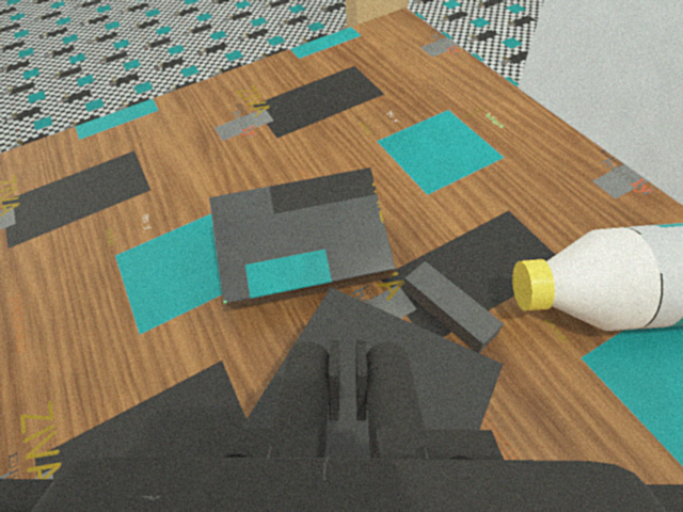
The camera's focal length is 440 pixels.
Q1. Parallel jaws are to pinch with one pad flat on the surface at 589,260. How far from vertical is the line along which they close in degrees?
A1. around 30°

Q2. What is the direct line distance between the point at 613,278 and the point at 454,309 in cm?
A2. around 8.8 centimeters

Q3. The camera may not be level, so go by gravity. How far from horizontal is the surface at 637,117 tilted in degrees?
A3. around 90°

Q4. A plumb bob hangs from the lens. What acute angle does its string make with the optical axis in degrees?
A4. around 35°

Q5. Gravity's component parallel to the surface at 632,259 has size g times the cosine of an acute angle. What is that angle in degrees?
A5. around 79°

